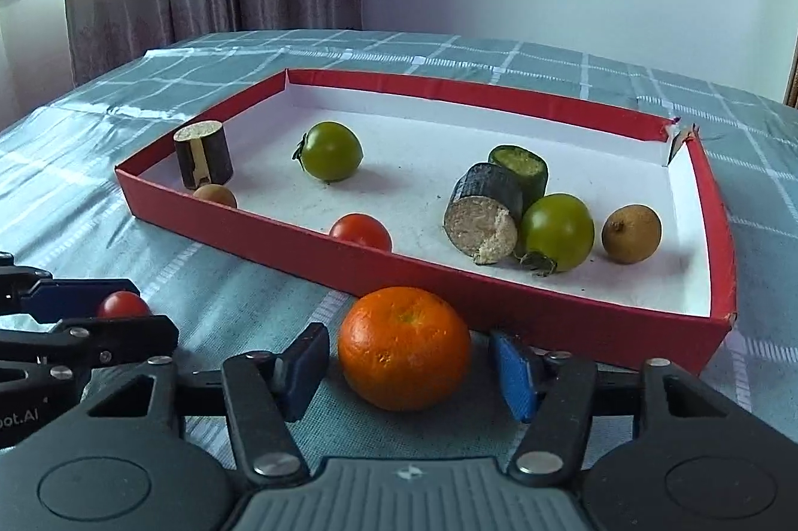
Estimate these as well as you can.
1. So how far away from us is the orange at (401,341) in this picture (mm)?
Looks like 122mm.
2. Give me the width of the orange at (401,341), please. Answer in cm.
About 3.9cm.
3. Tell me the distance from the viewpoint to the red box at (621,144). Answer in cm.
I'd estimate 28.4cm.
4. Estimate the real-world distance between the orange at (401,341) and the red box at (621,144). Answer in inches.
I'd say 9.4in.
